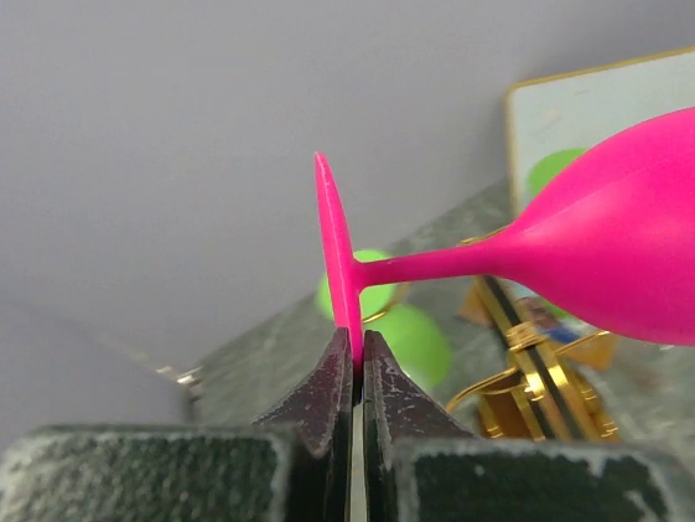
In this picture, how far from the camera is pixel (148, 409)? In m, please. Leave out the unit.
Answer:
0.691
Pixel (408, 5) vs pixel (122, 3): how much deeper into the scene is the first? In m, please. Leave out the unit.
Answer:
0.089
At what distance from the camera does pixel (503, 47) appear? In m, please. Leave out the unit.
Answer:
0.610
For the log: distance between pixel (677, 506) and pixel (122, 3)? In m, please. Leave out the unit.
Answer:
0.531
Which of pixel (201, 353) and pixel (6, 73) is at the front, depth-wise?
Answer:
pixel (6, 73)
